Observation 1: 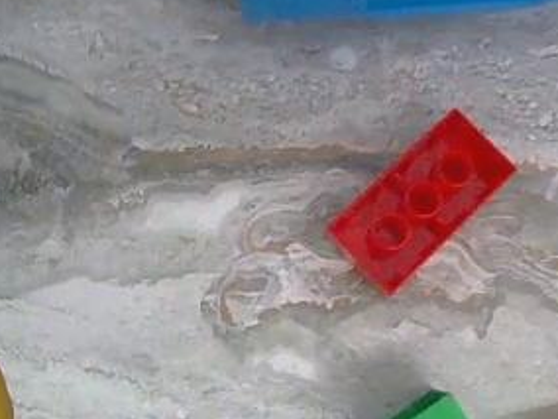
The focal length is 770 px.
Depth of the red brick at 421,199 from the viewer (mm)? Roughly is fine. 269 mm.
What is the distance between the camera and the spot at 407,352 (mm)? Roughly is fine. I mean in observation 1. 279 mm.
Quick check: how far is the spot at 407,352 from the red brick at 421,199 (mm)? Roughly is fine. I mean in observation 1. 55 mm.
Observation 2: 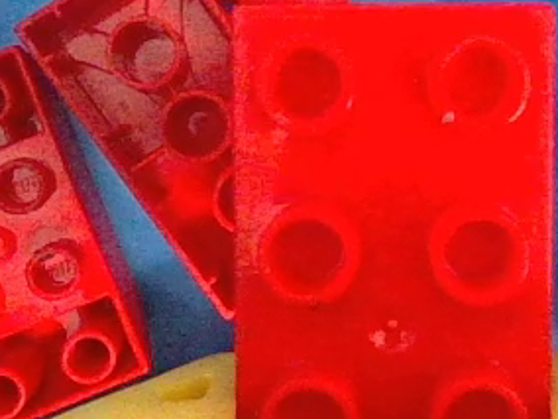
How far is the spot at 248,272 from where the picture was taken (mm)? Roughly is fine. 75 mm.
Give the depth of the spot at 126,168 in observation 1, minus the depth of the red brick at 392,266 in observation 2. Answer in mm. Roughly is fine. 220 mm.
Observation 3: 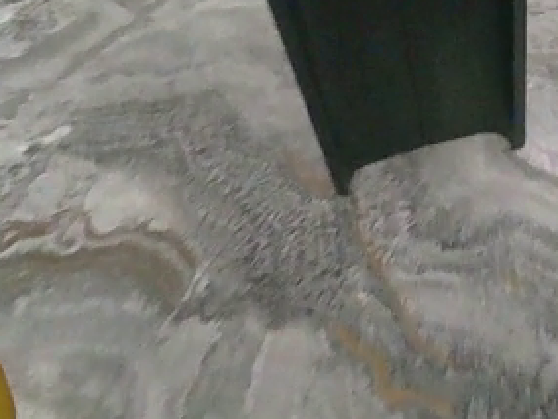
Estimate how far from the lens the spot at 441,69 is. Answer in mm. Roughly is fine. 150 mm.
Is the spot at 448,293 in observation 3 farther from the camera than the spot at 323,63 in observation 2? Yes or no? Yes.
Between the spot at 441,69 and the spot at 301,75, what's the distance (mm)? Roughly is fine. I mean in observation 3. 31 mm.
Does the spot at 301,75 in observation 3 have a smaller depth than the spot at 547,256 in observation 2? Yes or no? No.
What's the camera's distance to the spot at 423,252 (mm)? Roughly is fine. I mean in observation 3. 161 mm.
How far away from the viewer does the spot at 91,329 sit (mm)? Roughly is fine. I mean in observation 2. 144 mm.
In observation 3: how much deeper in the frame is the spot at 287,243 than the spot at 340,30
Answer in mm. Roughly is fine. 36 mm.
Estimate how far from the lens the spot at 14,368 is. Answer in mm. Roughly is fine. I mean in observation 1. 282 mm.
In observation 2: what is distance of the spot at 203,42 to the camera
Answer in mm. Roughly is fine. 141 mm.
